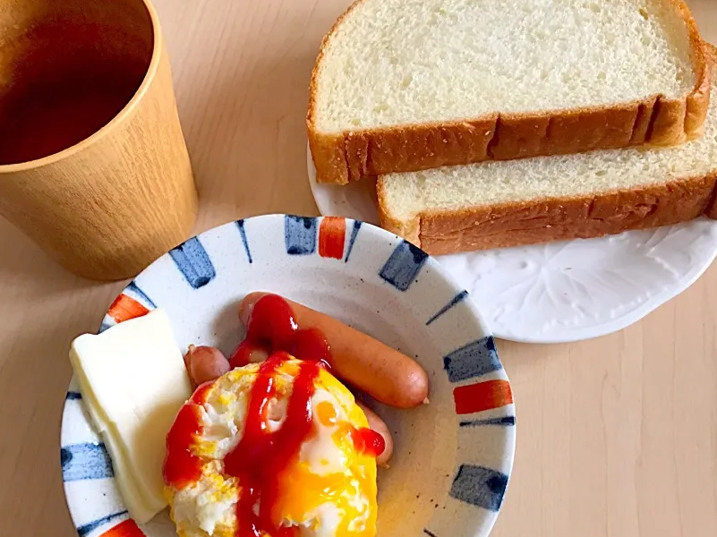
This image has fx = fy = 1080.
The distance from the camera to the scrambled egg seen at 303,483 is 0.330 m.
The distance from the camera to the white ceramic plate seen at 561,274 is 0.415 m.
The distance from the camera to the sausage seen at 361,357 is 0.366 m.
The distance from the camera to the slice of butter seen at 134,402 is 0.353 m.
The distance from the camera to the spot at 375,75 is 0.445 m.
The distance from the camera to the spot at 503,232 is 0.425 m.
